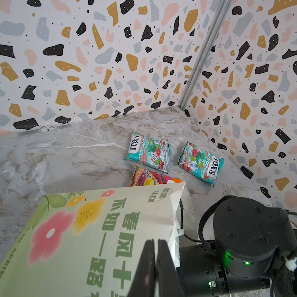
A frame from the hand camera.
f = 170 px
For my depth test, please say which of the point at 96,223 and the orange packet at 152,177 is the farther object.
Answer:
orange packet at 152,177
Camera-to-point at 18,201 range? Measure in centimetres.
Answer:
38.4
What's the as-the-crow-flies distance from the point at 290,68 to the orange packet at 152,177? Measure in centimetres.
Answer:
55.2
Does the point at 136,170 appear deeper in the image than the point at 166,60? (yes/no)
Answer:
No.
